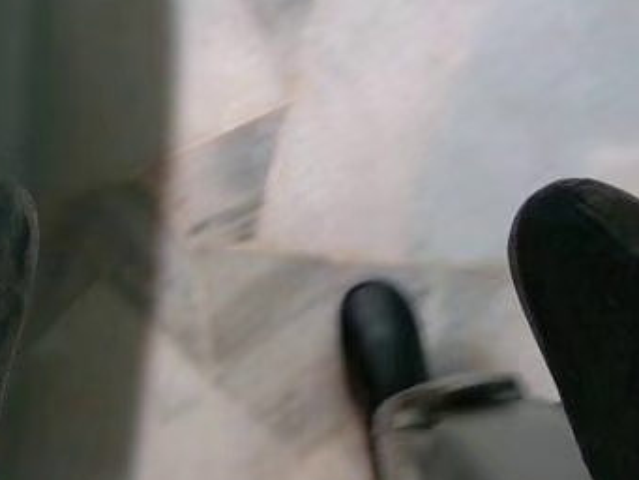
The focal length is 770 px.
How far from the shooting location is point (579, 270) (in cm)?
9.2

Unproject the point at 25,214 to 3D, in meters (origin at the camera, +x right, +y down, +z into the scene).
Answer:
(-0.037, -0.003, 0.094)

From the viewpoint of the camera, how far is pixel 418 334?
67.6cm

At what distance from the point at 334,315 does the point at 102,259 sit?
0.705 feet

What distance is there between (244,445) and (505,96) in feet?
1.25

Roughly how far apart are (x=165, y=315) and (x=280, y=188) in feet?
0.51

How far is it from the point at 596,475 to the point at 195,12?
64.2cm

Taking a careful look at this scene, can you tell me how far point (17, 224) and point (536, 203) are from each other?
0.217 ft

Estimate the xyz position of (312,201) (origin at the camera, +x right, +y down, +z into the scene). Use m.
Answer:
(-0.008, -0.034, 0.680)

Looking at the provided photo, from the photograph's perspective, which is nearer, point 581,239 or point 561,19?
point 581,239

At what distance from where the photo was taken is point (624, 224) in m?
0.09

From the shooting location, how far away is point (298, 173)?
0.68 metres

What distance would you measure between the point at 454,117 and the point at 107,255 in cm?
33.2

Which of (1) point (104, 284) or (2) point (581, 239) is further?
(1) point (104, 284)

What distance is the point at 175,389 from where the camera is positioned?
27.31 inches

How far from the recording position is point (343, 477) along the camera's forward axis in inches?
27.31

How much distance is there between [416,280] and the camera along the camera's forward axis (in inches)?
26.87

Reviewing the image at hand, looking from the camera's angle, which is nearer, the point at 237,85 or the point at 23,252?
the point at 23,252

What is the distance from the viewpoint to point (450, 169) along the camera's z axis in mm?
678

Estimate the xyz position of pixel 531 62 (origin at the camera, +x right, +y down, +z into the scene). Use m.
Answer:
(0.181, -0.153, 0.675)

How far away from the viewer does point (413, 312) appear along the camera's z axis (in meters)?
0.68
